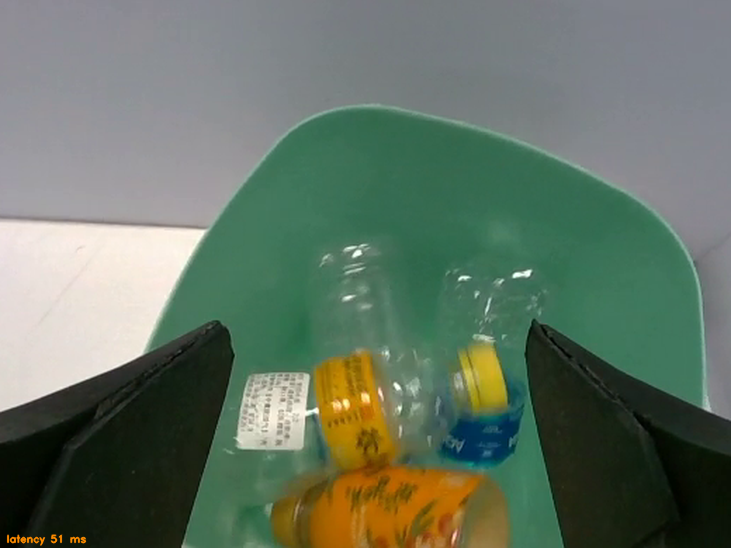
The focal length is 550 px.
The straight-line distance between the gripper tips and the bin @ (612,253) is 18 cm.
